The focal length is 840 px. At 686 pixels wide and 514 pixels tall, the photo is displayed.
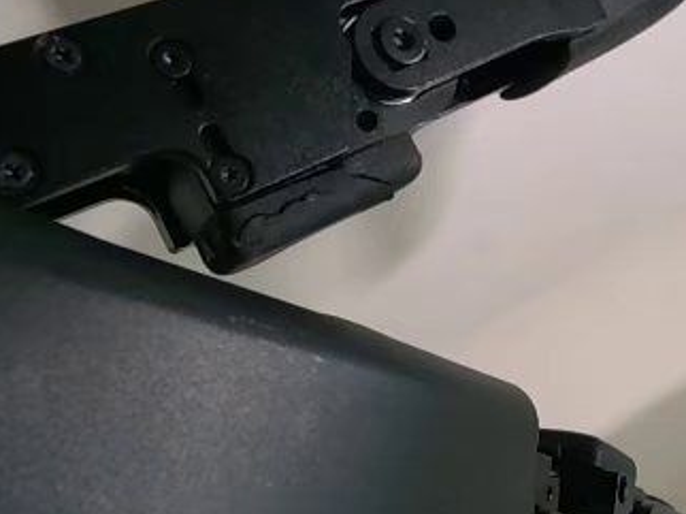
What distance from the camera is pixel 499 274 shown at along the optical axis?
62.1 centimetres

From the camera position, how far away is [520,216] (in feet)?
1.732

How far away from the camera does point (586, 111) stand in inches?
16.93

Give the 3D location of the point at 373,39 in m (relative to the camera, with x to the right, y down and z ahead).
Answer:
(0.003, -0.023, 0.088)

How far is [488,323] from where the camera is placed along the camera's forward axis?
2.434 ft

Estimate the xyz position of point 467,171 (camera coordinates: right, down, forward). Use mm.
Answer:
(65, -44, 427)

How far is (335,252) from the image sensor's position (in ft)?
1.433

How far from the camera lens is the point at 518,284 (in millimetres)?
671

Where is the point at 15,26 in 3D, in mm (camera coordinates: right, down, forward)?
(-80, -57, 216)

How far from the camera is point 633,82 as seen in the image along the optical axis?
1.393 ft

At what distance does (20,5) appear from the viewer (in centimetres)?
21.0

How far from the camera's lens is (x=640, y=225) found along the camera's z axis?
703mm
